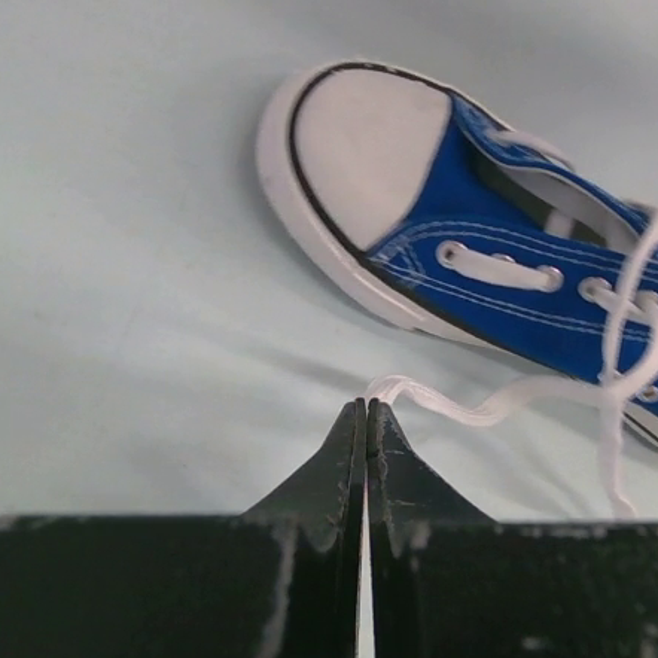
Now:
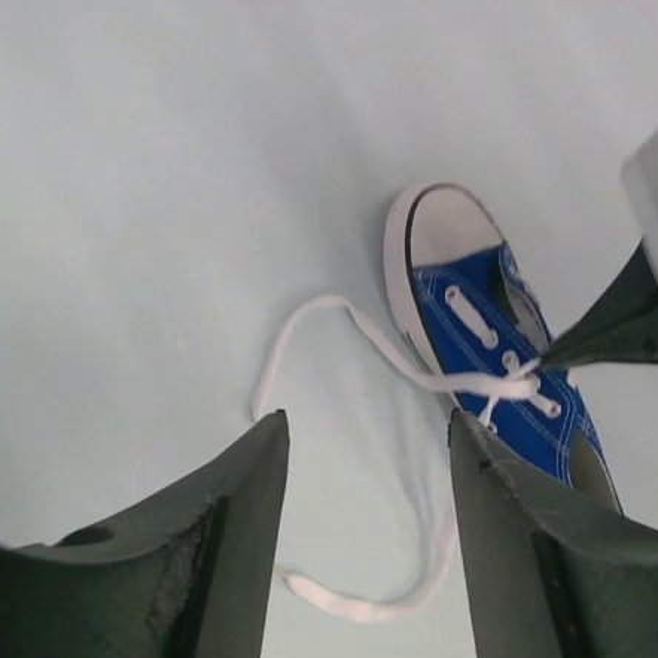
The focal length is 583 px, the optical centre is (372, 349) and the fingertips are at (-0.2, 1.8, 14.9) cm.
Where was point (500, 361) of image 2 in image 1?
[580, 296]
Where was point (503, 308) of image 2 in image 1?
[521, 203]
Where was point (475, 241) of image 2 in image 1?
[421, 142]
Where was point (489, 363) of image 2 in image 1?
[569, 313]
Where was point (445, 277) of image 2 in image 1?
[424, 237]
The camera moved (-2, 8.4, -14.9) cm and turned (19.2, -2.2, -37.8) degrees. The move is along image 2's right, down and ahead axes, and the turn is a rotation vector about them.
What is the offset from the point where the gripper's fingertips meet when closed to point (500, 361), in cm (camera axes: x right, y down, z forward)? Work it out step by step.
Same point in image 1: (580, 296)
Lens distortion: small
Corrected for the turn = (580, 296) rotated by (-19.2, 2.2, 37.8) degrees = (541, 641)
Disparity in y = 641 - 361 = 280 px
Pixels from centre = 641 - 349 = 292 px
Depth = (focal length · move down - pixels from centre · move ahead) / disparity = (583 · 8.4 - 292 · (-14.9)) / 280 = (4897.2 - (-4350.8)) / 280 = 9248 / 280 = 33.0 cm
Right of the camera = (x - centre x) · depth / focal length = (500 - 372) · 33.0 / 583 = 7.2 cm
Down from the camera = (y - centre y) · depth / focal length = (361 - 349) · 33.0 / 583 = 0.7 cm
Offset = (right, down, depth) - fingertips = (7.2, 0.7, 33.0) - (-0.2, 1.8, 14.9) = (7.4, -1.1, 18.1) cm
Is that point where the fingertips would close? no
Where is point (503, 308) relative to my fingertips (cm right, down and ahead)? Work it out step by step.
Same point in image 1: (521, 203)
Lens distortion: small
Corrected for the turn = (521, 203) rotated by (-19.2, 2.2, 37.8) degrees = (540, 518)
Disparity in y = 518 - 308 = 210 px
Pixels from centre = 518 - 349 = 169 px
Depth = (focal length · move down - pixels from centre · move ahead) / disparity = (583 · 8.4 - 169 · (-14.9)) / 210 = (4897.2 - (-2518.1)) / 210 = 7415.3 / 210 = 35.3 cm
Right of the camera = (x - centre x) · depth / focal length = (503 - 372) · 35.3 / 583 = 7.9 cm
Down from the camera = (y - centre y) · depth / focal length = (308 - 349) · 35.3 / 583 = -2.5 cm
Offset = (right, down, depth) - fingertips = (7.9, -2.5, 35.3) - (-0.2, 1.8, 14.9) = (8.1, -4.3, 20.4) cm
Is that point where the fingertips would close? no
